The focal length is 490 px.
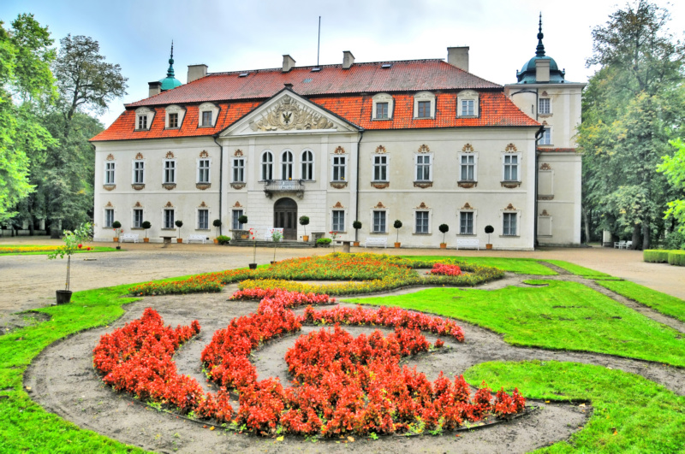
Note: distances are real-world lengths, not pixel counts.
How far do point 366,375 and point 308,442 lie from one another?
1.42 meters

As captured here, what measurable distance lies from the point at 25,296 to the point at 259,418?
9.23 metres

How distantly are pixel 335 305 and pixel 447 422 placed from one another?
655 cm

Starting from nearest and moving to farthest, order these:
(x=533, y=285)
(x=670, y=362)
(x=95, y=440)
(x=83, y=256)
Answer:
(x=95, y=440)
(x=670, y=362)
(x=533, y=285)
(x=83, y=256)

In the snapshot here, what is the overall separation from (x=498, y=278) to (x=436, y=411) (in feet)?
40.7

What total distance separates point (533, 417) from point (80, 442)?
405cm

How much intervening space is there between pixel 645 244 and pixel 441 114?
17007 millimetres

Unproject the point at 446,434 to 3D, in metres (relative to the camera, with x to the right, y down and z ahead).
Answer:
(0.93, 1.87, 4.38)

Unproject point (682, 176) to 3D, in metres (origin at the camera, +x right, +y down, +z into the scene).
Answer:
(7.73, -1.15, 11.06)

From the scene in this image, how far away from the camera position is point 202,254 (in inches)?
1006

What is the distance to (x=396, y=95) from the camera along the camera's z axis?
35188mm

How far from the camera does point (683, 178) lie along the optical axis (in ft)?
36.9

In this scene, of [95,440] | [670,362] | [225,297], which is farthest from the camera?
[225,297]

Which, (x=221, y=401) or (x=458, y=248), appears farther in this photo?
(x=458, y=248)

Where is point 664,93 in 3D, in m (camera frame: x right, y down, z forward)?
(20.85, -8.64, 31.52)

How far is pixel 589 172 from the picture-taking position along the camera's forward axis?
43.5 m

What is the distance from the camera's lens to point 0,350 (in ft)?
21.3

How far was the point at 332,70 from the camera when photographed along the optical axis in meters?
39.6

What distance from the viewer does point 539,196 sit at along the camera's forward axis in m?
39.6

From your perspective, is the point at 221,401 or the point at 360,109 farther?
the point at 360,109

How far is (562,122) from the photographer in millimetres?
43750

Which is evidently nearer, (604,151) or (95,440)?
(95,440)

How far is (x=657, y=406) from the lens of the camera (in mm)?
4906
